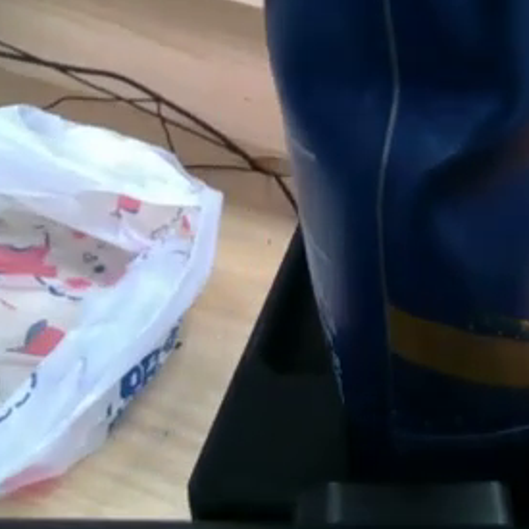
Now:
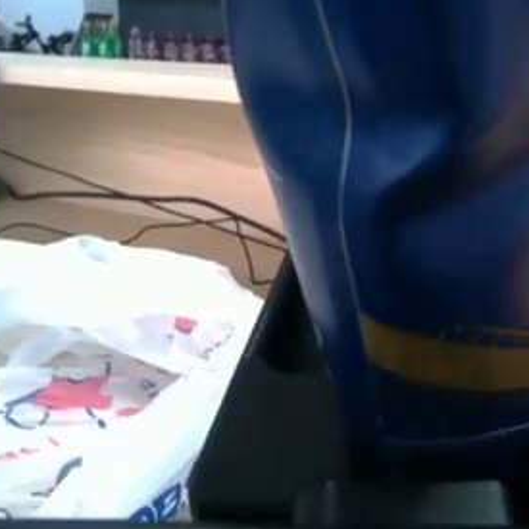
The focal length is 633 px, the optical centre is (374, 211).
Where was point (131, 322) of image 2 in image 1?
[72, 196]
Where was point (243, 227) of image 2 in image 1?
[165, 110]
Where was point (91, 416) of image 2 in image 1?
[41, 283]
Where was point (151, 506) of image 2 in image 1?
[143, 365]
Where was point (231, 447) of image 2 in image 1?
on the gripper
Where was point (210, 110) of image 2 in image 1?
out of view
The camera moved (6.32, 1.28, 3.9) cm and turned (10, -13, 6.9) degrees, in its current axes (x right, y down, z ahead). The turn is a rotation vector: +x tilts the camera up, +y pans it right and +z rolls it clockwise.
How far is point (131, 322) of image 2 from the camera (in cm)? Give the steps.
Match in image 1: (72, 196)
Lens distortion: small
With the camera's turn undone = (72, 196) rotated by (-10, 13, -6.9) degrees = (237, 330)
Parallax in x = 237 - 131 = 106 px
Pixels from centre = 237 - 374 = -137 px
Depth = (focal length * move right - pixels from centre * move ahead) / parallax = (633 * 6.32 - (-137) * 3.9) / 106 = (4000.56 - (-534.3)) / 106 = 4534.86 / 106 = 42.8 cm
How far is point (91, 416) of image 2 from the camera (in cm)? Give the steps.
Match in image 1: (41, 283)
Lens distortion: small
With the camera's turn undone = (41, 283) rotated by (-10, 13, -6.9) degrees = (215, 417)
Parallax in x = 215 - 91 = 124 px
Pixels from centre = 215 - 374 = -159 px
Depth = (focal length * move right - pixels from centre * move ahead) / parallax = (633 * 6.32 - (-159) * 3.9) / 124 = (4000.56 - (-620.1)) / 124 = 4620.66 / 124 = 37.3 cm
